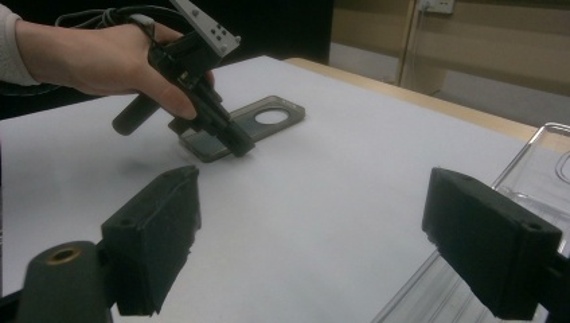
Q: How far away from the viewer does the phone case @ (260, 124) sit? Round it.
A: 0.41 m
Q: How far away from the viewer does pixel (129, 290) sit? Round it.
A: 0.07 m
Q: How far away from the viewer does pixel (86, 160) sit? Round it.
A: 0.34 m
